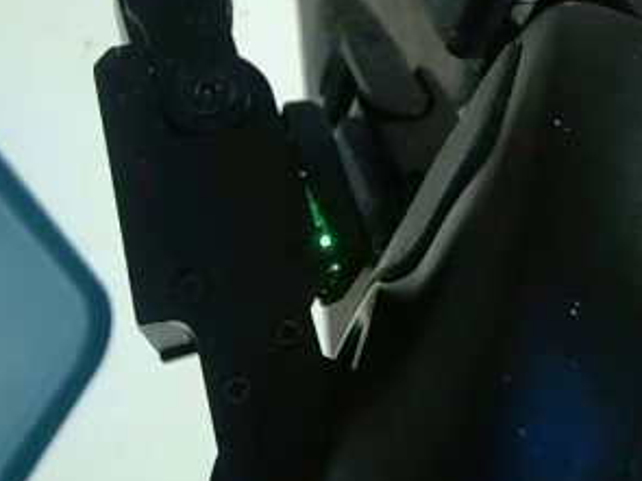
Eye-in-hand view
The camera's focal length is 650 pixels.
In camera coordinates, the spot at <157, 294> has a depth of 7.4 centimeters.
The range from the camera to the spot at <279, 20> is 52.0 centimeters.
Looking through the camera, the spot at <203, 251> is about 7.5 centimeters away.
The distance from the spot at <623, 133> to the spot at <564, 101> is 0.6 centimeters.
The distance from the camera to the spot at <623, 133> comes out to 6.2 centimeters.
From the lens, the spot at <225, 247> is about 7.6 centimeters away.
The range from the camera to the spot at <268, 442> is 7.1 centimeters.
From the viewpoint of this photo, the spot at <564, 101> is 6.3 centimeters away.
